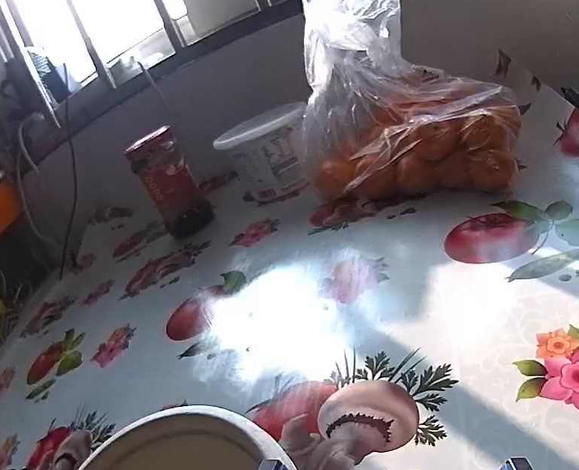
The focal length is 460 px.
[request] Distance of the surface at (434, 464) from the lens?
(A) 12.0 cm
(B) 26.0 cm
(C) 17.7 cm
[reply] (C) 17.7 cm
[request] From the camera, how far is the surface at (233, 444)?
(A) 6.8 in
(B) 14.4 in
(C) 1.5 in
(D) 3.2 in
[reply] (A) 6.8 in
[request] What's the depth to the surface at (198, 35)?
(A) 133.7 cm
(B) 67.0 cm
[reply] (B) 67.0 cm
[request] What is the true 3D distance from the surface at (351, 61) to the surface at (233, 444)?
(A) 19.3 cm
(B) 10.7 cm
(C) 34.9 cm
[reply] (C) 34.9 cm
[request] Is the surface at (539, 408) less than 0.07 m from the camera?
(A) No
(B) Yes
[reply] (A) No
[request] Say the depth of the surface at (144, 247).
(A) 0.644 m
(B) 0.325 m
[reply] (A) 0.644 m
